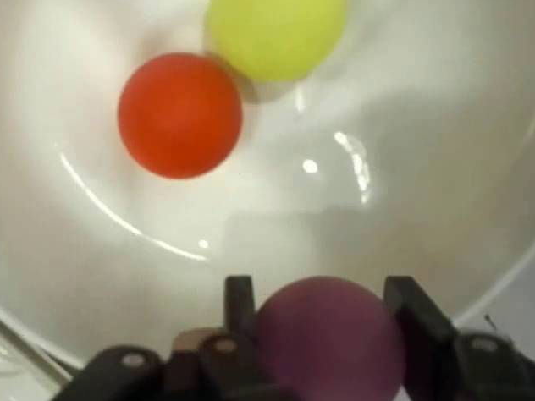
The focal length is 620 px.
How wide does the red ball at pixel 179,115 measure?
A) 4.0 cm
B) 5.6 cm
A
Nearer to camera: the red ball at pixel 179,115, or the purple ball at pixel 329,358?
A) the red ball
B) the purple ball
B
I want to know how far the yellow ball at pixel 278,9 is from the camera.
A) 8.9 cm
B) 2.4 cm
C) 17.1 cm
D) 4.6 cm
C
